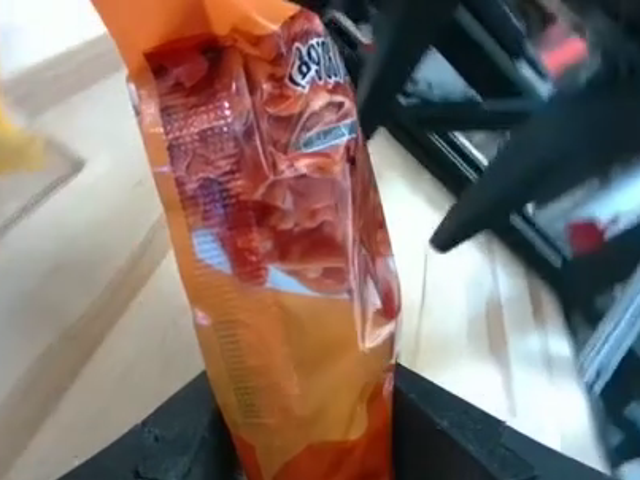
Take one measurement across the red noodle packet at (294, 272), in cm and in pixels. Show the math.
Physical span ≈ 3.4 cm
Endpoints: (189, 305), (390, 244)
Apparent span = √((390 - 189)² + (305 - 244)²) = 210 px
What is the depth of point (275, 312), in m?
0.071
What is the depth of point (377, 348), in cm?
7.9
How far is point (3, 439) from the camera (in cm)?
12.6
